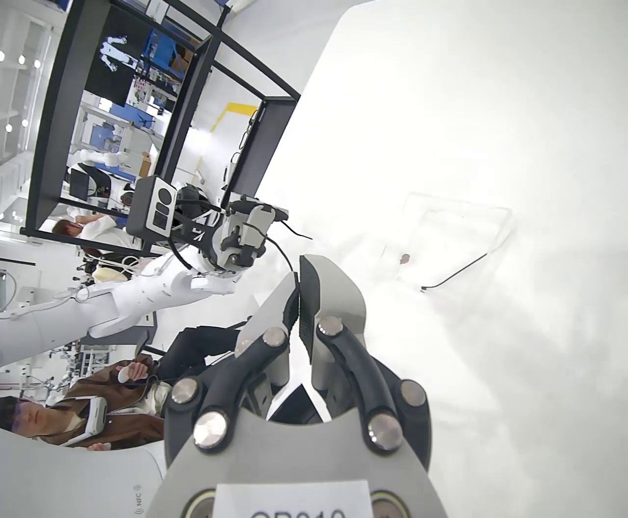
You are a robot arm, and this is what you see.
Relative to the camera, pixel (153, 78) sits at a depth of 3073 millimeters.
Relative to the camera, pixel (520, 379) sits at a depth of 189 millimeters.
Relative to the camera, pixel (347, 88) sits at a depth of 409 millimeters.
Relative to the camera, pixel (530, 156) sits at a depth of 203 millimeters.
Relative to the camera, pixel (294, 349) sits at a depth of 400 millimeters.
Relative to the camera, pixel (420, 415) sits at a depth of 66 millimeters.
